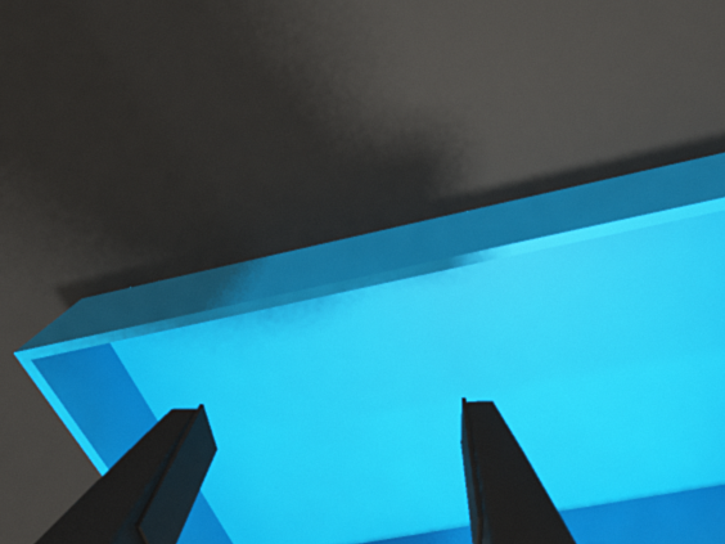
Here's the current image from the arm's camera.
Input: Give me the in-plane correction for aiming the gripper at the spot at column 248, row 480.
(a) 5 centimeters to the right / 10 centimeters up
(b) 5 centimeters to the right / 10 centimeters down
(c) 5 centimeters to the left / 10 centimeters down
(d) 5 centimeters to the left / 10 centimeters up
Output: (c)
Input: closest to fingertips? the tray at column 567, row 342 / the spot at column 480, row 297
(a) the spot at column 480, row 297
(b) the tray
Output: (a)
